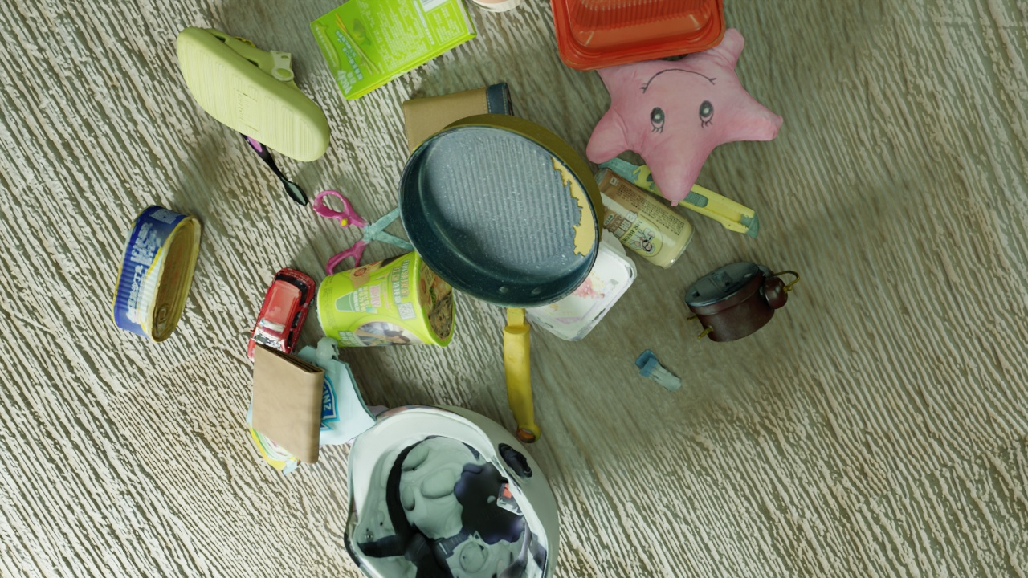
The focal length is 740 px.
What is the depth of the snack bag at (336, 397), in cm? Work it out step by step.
Endpoints: (250, 435), (355, 380)
True span ≈ 13.0 cm
Span in the image = √((355 - 250)² + (435 - 380)²) = 119 px
Distance = focal length × true span / span in the image = 740 × 13.0 / 119 = 80.8 cm
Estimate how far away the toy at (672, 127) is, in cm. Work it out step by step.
Endpoints: (589, 159), (743, 85)
True span ≈ 17.2 cm
Span in the image = √((743 - 589)² + (159 - 85)²) = 171 px
Distance = focal length × true span / span in the image = 740 × 17.2 / 171 = 74.4 cm
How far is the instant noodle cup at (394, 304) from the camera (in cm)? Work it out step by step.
Endpoints: (317, 298), (454, 298)
True span ≈ 14.7 cm
Span in the image = 454 - 317 = 137 px
Distance = focal length × true span / span in the image = 740 × 14.7 / 137 = 79.4 cm
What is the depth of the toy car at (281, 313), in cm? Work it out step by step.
Endpoints: (285, 267), (251, 357)
True span ≈ 10.8 cm
Span in the image = √((285 - 251)² + (357 - 267)²) = 96 px
Distance = focal length × true span / span in the image = 740 × 10.8 / 96 = 83.3 cm
